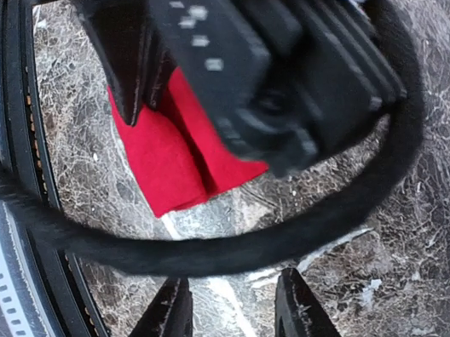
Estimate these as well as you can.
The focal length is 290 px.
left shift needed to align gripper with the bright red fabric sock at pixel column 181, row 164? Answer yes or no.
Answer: yes
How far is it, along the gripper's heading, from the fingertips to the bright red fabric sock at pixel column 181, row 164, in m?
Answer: 0.069
